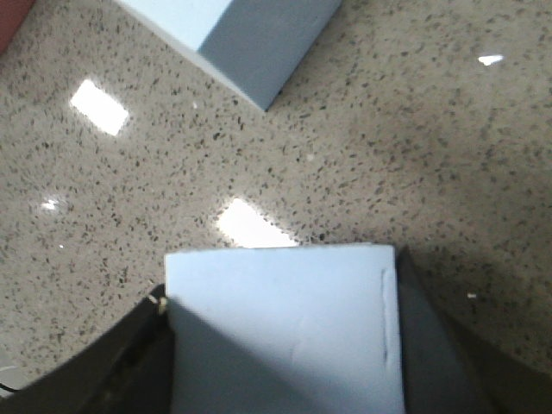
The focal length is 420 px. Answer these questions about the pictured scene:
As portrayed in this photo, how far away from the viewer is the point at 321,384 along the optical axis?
0.338ft

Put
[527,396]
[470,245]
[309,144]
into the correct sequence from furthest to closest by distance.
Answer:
[309,144] → [470,245] → [527,396]

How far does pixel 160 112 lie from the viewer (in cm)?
21.0

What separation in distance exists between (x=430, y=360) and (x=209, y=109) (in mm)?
151

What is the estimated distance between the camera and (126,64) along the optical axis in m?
0.22

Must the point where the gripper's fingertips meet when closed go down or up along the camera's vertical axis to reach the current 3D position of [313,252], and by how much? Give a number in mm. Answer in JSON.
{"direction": "up", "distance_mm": 18}

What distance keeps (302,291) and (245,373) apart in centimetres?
2.4

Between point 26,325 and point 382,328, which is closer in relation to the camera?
point 382,328

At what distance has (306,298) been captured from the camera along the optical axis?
0.351ft

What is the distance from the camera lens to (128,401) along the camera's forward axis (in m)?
0.08

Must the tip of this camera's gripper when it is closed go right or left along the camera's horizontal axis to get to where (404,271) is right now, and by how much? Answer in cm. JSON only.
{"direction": "right", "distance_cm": 3.1}

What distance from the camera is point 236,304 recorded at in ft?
0.36

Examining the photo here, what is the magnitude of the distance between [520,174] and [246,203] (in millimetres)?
107

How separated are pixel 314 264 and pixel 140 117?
0.468 ft

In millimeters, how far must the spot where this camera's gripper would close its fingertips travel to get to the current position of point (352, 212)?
68

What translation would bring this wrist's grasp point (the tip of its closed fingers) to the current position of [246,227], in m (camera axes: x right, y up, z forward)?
(-0.015, 0.019, 0.070)

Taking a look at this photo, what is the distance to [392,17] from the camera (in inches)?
7.01

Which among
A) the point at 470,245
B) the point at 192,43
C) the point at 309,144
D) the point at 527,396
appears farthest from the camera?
the point at 309,144

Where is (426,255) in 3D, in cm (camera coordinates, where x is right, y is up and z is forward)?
(5.8, -2.2, 16.1)

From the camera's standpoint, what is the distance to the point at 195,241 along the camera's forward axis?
194 millimetres

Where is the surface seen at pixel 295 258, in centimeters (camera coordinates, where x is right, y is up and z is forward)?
(0.6, -1.6, 11.0)

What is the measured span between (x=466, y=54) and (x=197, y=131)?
4.69 inches

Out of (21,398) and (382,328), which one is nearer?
(21,398)

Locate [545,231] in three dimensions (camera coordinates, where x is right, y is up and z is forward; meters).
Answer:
(0.095, -0.012, 0.149)

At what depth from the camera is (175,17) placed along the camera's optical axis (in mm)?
140

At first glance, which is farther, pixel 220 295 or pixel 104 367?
pixel 220 295

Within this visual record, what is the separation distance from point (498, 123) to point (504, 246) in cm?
4.5
